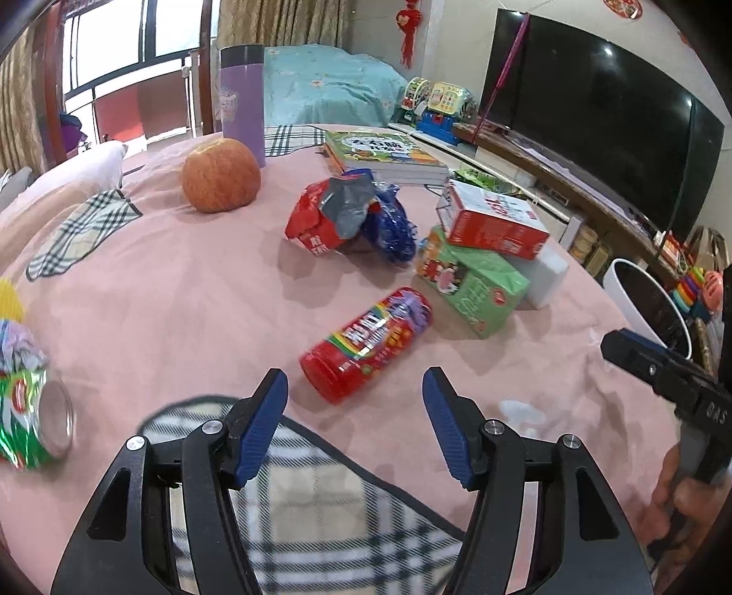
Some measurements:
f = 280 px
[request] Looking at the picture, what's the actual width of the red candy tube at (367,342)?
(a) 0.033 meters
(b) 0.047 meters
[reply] a
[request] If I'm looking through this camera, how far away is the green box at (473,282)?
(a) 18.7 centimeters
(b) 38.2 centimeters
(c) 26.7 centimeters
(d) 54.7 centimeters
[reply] a
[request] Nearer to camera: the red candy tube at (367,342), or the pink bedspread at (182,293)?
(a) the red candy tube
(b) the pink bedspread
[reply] a
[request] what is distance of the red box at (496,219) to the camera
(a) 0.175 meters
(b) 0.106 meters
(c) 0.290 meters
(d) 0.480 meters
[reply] a
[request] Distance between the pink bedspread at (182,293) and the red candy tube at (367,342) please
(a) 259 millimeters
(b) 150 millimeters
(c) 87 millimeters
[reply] b
